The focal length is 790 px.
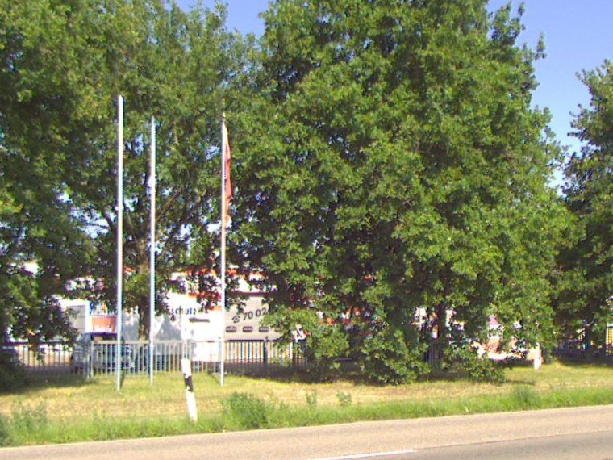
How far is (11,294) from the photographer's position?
17146mm

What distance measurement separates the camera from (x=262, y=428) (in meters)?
11.0

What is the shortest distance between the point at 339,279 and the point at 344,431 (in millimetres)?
11967

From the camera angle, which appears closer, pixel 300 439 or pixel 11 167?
pixel 300 439

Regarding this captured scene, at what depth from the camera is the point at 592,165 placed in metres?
34.8

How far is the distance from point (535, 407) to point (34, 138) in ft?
39.0

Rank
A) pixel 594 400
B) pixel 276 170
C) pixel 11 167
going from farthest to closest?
pixel 276 170, pixel 11 167, pixel 594 400

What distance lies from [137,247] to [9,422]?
1647cm

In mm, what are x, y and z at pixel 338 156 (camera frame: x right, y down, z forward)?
(821, -1812, 21130)

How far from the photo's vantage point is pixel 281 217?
21.6 m

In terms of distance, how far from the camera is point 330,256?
882 inches

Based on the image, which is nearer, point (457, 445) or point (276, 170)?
point (457, 445)

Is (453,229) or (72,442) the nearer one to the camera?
(72,442)

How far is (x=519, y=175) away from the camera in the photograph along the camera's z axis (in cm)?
2962

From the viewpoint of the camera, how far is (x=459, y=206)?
2092 centimetres

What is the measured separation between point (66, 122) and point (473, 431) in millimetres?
14177

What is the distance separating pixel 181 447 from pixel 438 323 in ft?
64.1

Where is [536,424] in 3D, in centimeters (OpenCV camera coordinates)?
(327, 264, 1116)

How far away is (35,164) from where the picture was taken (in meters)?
18.9

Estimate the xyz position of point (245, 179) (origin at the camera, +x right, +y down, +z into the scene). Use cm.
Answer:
(-199, -154, 2606)

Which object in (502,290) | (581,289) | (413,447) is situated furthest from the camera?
(581,289)

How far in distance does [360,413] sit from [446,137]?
10.2 meters

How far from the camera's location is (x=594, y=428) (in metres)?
10.5
